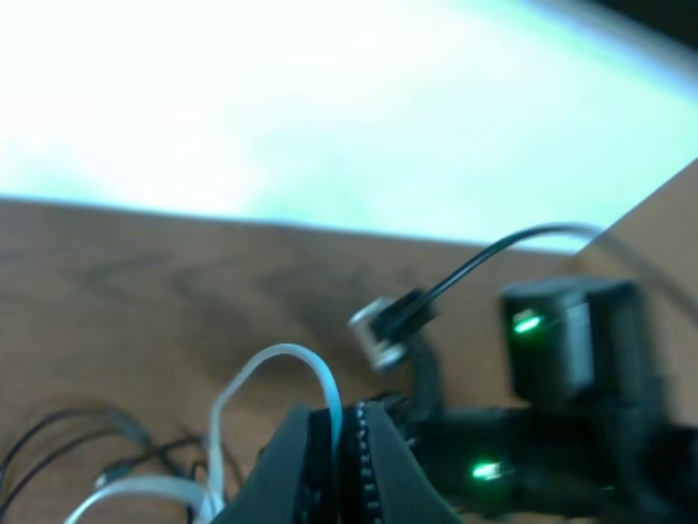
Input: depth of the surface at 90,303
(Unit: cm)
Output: 48.4
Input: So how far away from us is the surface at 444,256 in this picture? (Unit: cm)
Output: 79.1
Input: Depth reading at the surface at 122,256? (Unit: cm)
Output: 53.1
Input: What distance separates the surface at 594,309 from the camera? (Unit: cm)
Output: 22.3
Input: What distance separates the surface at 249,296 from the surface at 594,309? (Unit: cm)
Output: 42.6
